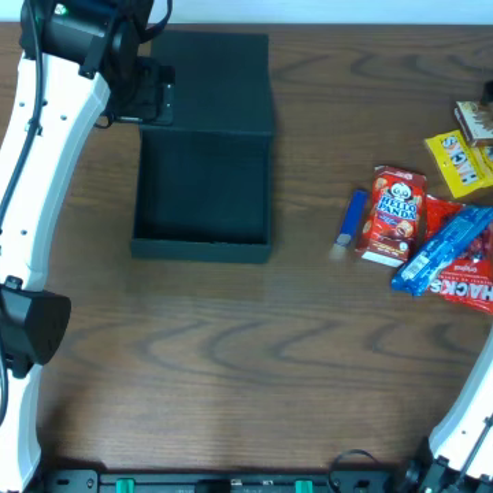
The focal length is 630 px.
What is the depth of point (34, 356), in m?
0.520
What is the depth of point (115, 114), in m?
0.665
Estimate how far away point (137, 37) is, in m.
0.532
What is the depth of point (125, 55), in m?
0.513
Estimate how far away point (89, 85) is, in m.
0.480
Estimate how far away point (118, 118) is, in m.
0.671
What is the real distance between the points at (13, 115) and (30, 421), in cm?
32.8
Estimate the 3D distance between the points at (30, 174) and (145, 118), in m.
0.222
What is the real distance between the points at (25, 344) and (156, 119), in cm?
30.2
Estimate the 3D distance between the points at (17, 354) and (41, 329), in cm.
4.2
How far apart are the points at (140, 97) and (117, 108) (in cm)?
2.9
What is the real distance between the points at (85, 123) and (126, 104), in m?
0.161
